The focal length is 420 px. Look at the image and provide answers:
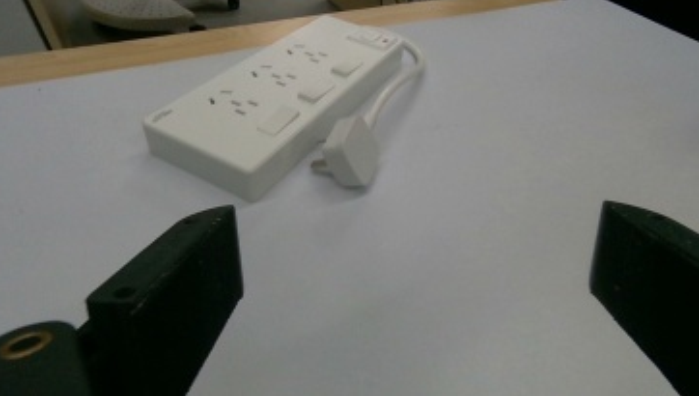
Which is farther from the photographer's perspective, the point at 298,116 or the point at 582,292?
the point at 298,116

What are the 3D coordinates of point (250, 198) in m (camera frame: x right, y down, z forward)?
(-0.059, 0.000, 0.254)

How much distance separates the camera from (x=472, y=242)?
0.244 meters

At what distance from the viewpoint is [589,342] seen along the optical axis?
202 millimetres

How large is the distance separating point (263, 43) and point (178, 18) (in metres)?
1.414

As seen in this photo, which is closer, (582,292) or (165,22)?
(582,292)

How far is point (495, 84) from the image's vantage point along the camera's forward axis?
1.241 ft

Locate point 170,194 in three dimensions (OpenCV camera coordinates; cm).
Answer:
(-10.7, -0.2, 25.8)

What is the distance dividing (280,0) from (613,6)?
182.1 cm

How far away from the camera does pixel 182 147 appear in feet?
0.844

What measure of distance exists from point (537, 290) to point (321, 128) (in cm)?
17.2

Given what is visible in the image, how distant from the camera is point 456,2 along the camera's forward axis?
1.851 ft

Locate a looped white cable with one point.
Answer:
(400, 76)

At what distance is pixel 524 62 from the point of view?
414mm

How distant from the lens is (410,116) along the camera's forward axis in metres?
0.332

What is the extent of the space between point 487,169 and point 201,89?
0.206m

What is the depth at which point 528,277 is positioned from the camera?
0.228 meters

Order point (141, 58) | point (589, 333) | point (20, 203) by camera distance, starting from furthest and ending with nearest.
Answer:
point (141, 58) > point (20, 203) > point (589, 333)
